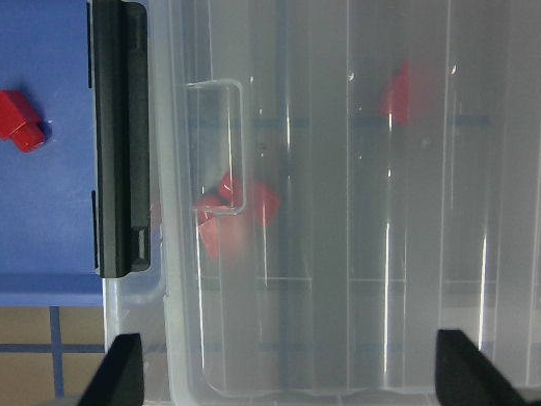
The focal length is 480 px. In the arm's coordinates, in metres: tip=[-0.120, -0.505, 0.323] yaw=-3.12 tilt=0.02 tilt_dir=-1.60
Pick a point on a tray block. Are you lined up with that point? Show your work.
Tray block: pixel (14, 120)
Where the gripper would land: (263, 195)
Offset right in the image ≈ -0.229 m
Offset up in the image ≈ 0.078 m
Image right, in the arm's axes = (cos(yaw), sin(yaw)) = (cos(-3.12), sin(-3.12)) = (-1.000, -0.022)
Image up, in the arm's axes = (-sin(yaw), cos(yaw)) = (0.022, -1.000)
Move = offset right × image right + offset up × image up = -0.229 × (-1.000, -0.022) + 0.078 × (0.022, -1.000) = (0.231, -0.073) m
Target = tip + move = (-0.120, -0.505) + (0.231, -0.073) = (0.111, -0.578) m
Distance to move = √(0.231² + (-0.073)²) = 0.242 m
Lined up (within 0.02 m)? 0.242 ≥ 0.02, so no
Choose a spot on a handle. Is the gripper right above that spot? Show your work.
Handle: pixel (120, 135)
Where the gripper would land: (263, 195)
Offset right in the image ≈ -0.093 m
Offset up in the image ≈ 0.066 m
Image right, in the arm's axes = (cos(yaw), sin(yaw)) = (cos(-3.12), sin(-3.12)) = (-1.000, -0.022)
Image up, in the arm's axes = (-sin(yaw), cos(yaw)) = (0.022, -1.000)
Move = offset right × image right + offset up × image up = -0.093 × (-1.000, -0.022) + 0.066 × (0.022, -1.000) = (0.094, -0.064) m
Target = tip + move = (-0.120, -0.505) + (0.094, -0.064) = (-0.026, -0.569) m
Distance to move = √(0.094² + (-0.064)²) = 0.114 m
Lined up (within 0.02 m)? 0.114 ≥ 0.02, so no
